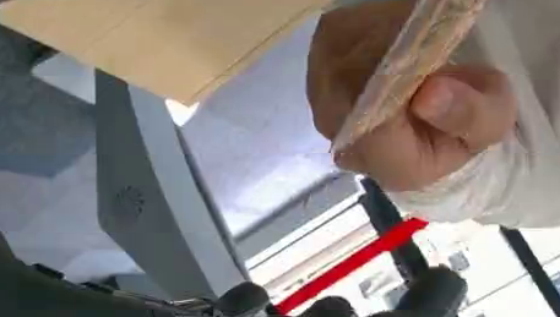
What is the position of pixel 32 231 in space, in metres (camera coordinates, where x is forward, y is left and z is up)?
(2.478, 1.119, -0.338)

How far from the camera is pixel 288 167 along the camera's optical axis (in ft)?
10.486

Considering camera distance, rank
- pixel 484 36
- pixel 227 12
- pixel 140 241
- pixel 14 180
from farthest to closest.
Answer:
pixel 14 180
pixel 140 241
pixel 484 36
pixel 227 12

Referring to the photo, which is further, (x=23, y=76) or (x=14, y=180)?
(x=14, y=180)

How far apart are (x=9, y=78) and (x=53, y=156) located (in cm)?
50.1

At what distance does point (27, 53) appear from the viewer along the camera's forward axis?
5.075 ft

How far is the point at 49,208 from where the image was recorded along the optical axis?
7.766ft

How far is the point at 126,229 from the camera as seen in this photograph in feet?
4.528

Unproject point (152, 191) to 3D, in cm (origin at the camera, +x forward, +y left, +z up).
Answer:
(136.5, 31.8, -8.6)

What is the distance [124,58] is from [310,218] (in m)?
3.327

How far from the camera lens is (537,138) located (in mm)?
699

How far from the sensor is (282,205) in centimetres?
372.6

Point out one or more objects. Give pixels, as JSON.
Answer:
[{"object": "card", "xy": [416, 50]}]

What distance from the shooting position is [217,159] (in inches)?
105.94

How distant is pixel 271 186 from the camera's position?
3.326 metres

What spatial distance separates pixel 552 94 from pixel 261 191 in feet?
8.828

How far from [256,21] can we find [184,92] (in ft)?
0.408

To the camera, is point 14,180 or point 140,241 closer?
point 140,241
